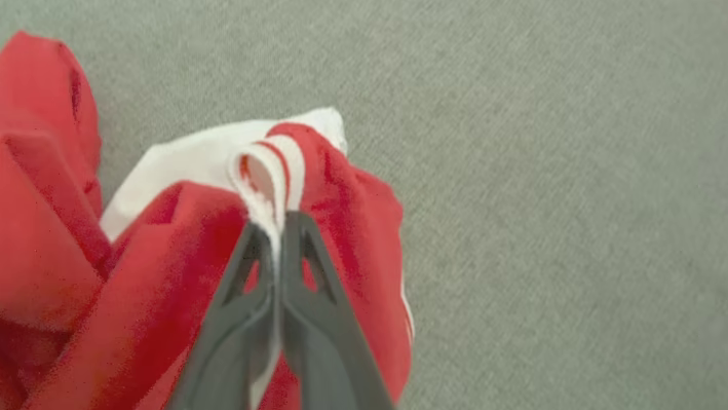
Say the depth of the spot at pixel column 684, row 15. Answer in m.
=> 0.312 m
Say how much deeper the spot at pixel column 570, row 24 sits than the spot at pixel column 222, row 37. Answer in m.
=> 0.057 m
Estimate the camera's range to the spot at pixel column 665, row 334. Answer in m.
=> 0.227 m
What's the depth of the spot at pixel column 430, row 276 in this frame (m)?
=> 0.202 m
Give me the direct distance from the spot at pixel column 430, row 276 to the spot at pixel column 665, row 334. Answer in m.
=> 0.104 m
Compute the depth of the spot at pixel column 410, row 15 in camera coordinates. Answer in m.
=> 0.257 m
Estimate the distance between the camera and the spot at pixel column 714, row 277. Answer in m.
=> 0.246 m
How far is the spot at pixel column 714, row 277 from the spot at pixel column 684, row 15 (m)?
=> 0.156 m
